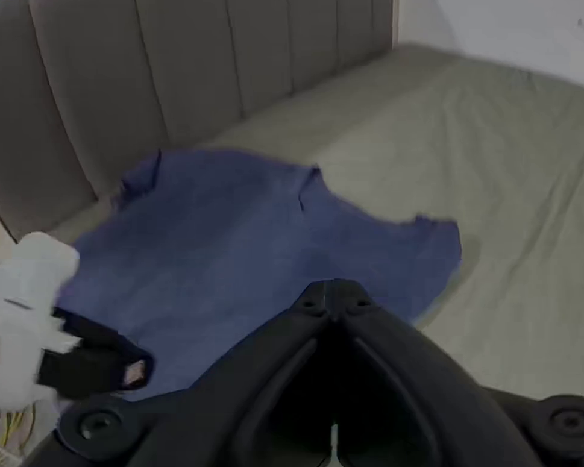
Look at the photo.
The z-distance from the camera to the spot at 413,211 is 425 mm.
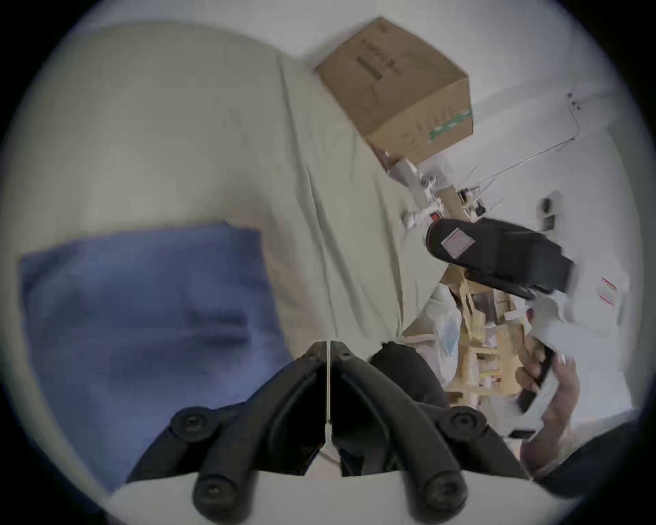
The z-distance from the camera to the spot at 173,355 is 103 mm.
